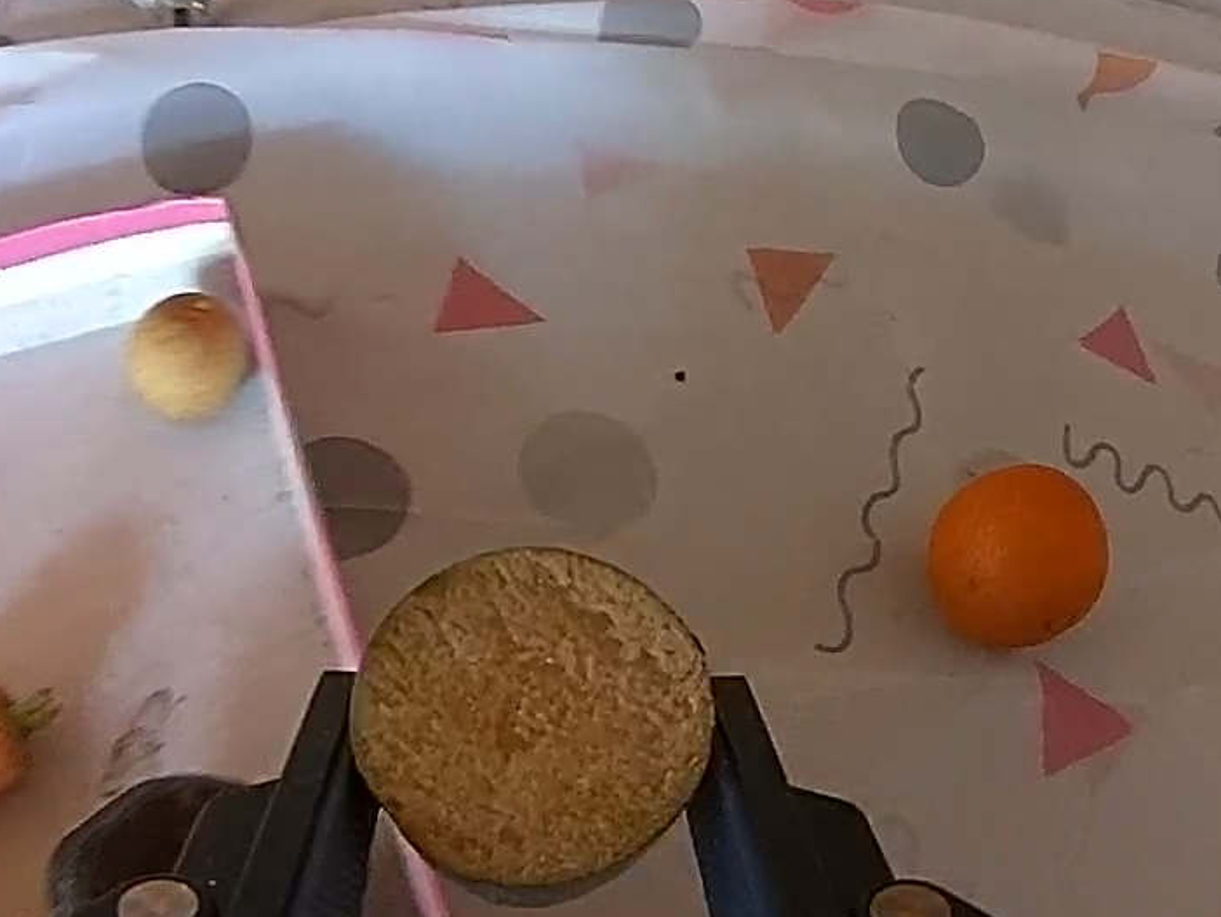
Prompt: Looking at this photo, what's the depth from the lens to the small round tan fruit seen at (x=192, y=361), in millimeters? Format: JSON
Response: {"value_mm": 214}

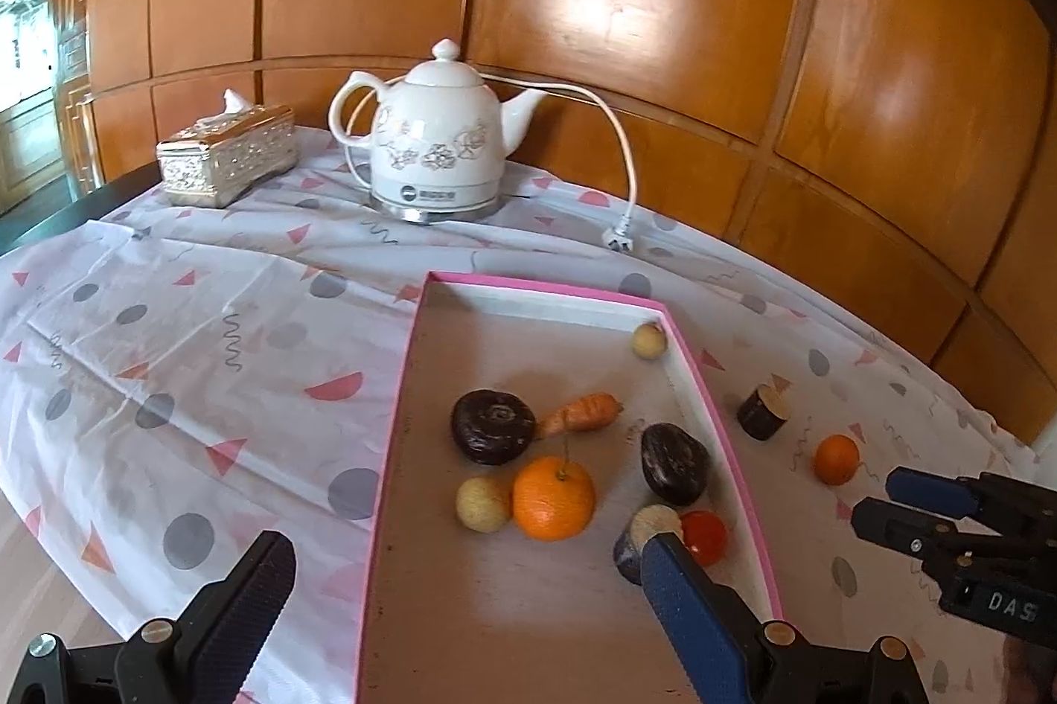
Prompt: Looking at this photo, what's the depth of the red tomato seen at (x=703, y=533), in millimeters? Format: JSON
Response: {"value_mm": 201}

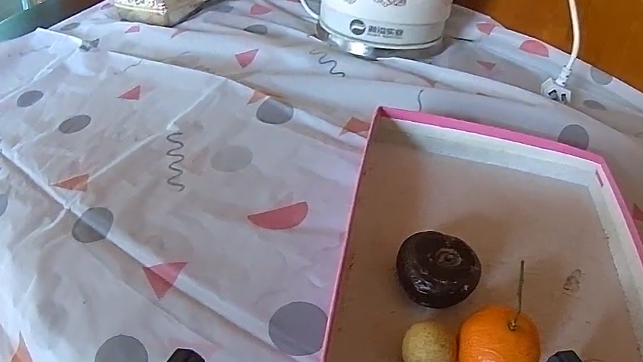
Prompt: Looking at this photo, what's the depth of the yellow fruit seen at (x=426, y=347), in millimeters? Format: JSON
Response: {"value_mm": 189}

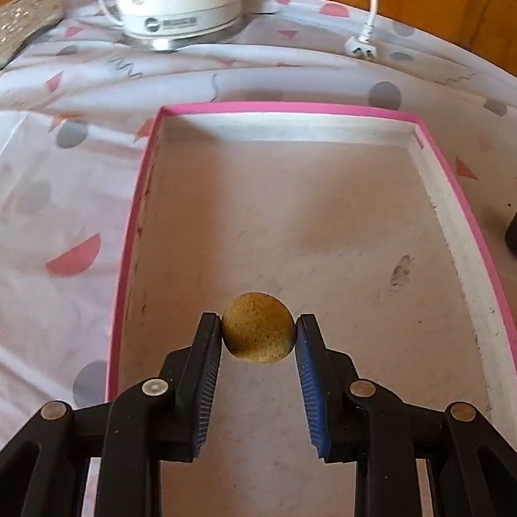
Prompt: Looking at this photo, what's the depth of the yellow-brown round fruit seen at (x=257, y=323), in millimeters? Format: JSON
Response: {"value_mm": 105}

